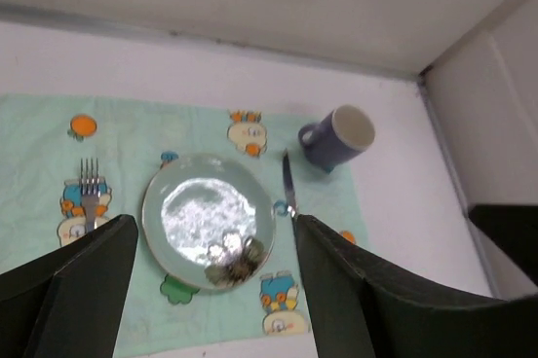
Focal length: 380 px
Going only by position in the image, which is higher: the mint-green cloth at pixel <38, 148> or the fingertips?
the mint-green cloth at pixel <38, 148>
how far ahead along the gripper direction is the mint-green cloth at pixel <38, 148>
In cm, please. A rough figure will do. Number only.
27
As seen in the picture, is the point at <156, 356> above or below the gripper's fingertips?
below
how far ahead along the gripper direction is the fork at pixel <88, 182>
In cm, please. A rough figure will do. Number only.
24
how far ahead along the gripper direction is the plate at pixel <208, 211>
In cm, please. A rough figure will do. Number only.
23
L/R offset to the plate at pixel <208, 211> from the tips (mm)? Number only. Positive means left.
23
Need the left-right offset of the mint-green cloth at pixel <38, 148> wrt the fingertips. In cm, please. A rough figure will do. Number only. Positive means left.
25
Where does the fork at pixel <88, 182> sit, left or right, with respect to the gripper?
left
